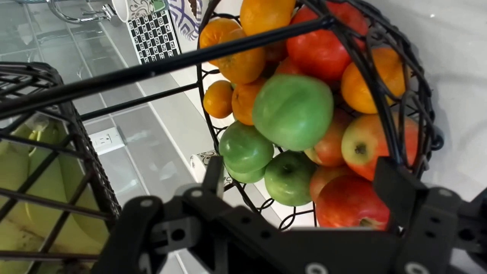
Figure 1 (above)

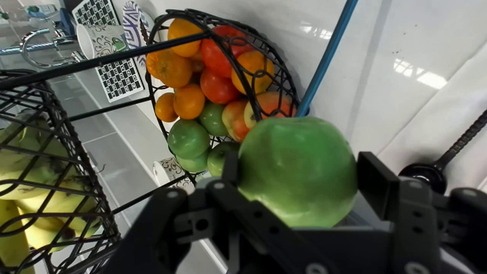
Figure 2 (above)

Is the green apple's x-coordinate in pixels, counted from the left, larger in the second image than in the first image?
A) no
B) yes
A
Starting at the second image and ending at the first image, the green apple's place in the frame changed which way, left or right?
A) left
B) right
B
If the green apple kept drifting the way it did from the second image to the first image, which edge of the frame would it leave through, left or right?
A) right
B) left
A
